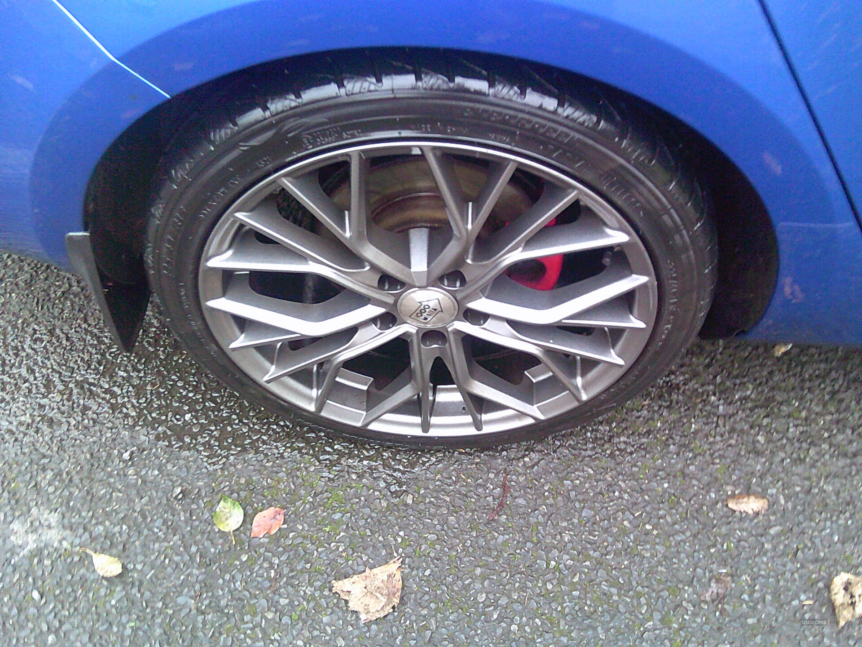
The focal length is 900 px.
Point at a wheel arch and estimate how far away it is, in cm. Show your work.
Pixel: (157, 136)
Endpoints: (100, 162), (767, 219)
Size in pixels = sqrt((767 - 100)^2 + (219 - 162)^2) = 669 px
Physical size: about 71.1 cm
Depth = focal length * physical size / size in pixels = 900 * 71.1 / 669 = 95.7 cm
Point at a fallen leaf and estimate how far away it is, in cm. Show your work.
Pixel: (372, 590)
Endpoints: (347, 601), (400, 578)
Size in pixels = sqrt((400 - 347)^2 + (601 - 578)^2) = 58 px
Physical size: about 6.8 cm
Depth = focal length * physical size / size in pixels = 900 * 6.8 / 58 = 105.5 cm
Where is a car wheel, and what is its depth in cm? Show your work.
Pixel: (430, 248)
Endpoints: (150, 231), (710, 266)
Size in pixels = sqrt((710 - 150)^2 + (266 - 231)^2) = 561 px
Physical size: about 59.8 cm
Depth = focal length * physical size / size in pixels = 900 * 59.8 / 561 = 95.9 cm
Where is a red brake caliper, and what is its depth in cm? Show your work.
Pixel: (547, 272)
Endpoints: (534, 289), (556, 218)
Size in pixels = sqrt((556 - 534)^2 + (289 - 218)^2) = 74 px
Physical size: about 8.9 cm
Depth = focal length * physical size / size in pixels = 900 * 8.9 / 74 = 108.2 cm
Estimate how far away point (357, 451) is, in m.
1.184
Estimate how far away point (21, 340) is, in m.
1.276
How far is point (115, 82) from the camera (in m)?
0.808
